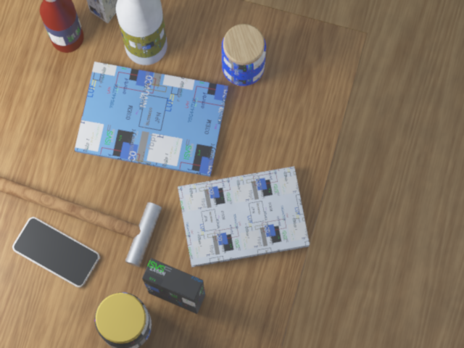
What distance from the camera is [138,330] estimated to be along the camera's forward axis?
82.19 inches

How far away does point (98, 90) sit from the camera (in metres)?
2.286

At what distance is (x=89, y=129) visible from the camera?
2269 millimetres

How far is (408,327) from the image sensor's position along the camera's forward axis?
304.3 centimetres

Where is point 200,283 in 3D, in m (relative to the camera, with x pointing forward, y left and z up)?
(2.042, 0.050, -0.174)

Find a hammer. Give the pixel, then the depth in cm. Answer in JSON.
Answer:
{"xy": [93, 216], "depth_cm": 221.7}

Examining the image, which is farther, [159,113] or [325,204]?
[325,204]

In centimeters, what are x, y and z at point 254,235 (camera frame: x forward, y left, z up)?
(221.8, -4.0, -10.7)

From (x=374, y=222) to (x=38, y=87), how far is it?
1095 millimetres

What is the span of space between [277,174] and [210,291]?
0.235 metres

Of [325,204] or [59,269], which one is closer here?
[59,269]

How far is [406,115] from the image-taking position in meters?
3.165

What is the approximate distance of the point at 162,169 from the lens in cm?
226.3

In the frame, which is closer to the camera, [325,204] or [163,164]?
[163,164]

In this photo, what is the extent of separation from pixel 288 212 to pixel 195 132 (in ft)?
0.721

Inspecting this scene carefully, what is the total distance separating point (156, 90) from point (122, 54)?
9.7 cm

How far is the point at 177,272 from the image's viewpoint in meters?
2.045

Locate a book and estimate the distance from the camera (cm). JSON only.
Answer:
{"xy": [243, 216], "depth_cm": 222.6}

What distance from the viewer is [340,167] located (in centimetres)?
313.4
